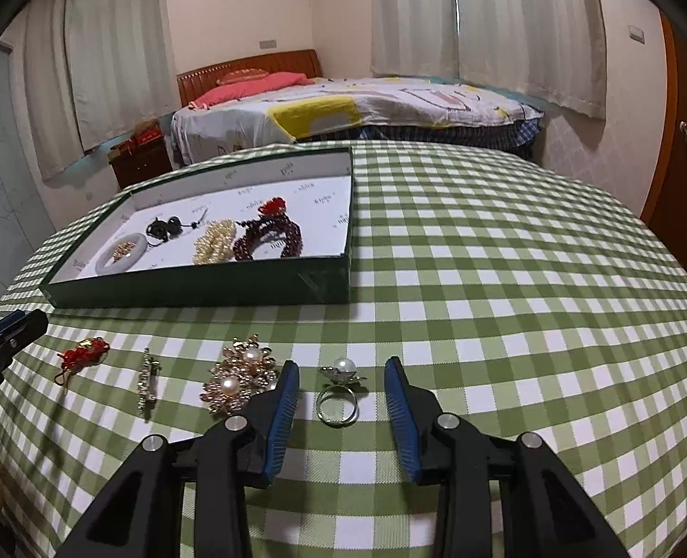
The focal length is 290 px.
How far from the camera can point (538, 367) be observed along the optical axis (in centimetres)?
12.2

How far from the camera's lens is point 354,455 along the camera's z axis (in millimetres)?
102

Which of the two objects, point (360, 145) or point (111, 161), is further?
point (111, 161)

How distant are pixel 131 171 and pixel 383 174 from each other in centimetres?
218.0

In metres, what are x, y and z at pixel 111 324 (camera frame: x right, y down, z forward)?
(-0.184, 0.033, 0.170)

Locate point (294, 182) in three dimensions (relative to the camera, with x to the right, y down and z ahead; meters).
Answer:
(-0.056, -0.113, 0.318)

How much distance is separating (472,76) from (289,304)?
1.816 meters

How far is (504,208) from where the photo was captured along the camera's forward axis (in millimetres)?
254

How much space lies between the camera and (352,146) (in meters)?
0.501

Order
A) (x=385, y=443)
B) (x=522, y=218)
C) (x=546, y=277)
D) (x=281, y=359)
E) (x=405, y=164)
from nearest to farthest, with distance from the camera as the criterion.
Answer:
(x=385, y=443) → (x=281, y=359) → (x=546, y=277) → (x=522, y=218) → (x=405, y=164)

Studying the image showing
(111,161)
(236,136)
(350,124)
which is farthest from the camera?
(111,161)

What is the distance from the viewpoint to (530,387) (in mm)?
114

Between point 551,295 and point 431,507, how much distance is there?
0.156 m

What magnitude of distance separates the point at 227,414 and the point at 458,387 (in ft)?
0.368

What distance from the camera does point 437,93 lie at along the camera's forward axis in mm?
904

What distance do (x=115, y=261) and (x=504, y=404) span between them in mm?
352

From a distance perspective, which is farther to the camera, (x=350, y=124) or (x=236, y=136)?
(x=236, y=136)

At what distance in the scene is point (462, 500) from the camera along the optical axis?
4.5 centimetres

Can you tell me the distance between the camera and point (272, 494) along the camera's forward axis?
0.294 ft

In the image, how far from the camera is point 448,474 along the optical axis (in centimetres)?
5.7

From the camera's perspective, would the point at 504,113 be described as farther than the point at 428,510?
Yes

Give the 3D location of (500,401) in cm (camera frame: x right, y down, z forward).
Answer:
(7.5, 5.7, 11.2)

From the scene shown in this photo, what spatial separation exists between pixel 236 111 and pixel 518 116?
120.5 cm
